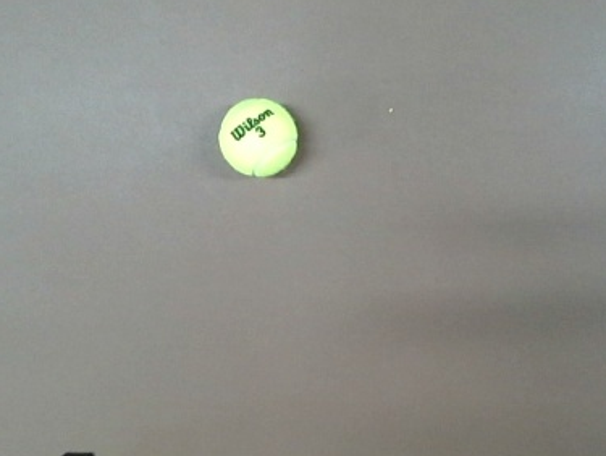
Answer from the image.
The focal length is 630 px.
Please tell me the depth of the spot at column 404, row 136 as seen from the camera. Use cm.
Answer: About 58.6 centimetres.
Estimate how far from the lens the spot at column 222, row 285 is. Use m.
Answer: About 0.612 metres.
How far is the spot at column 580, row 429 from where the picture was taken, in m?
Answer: About 0.609 metres.
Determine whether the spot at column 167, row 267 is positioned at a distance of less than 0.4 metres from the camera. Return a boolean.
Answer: False
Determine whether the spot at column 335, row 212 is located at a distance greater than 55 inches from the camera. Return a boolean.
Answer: False
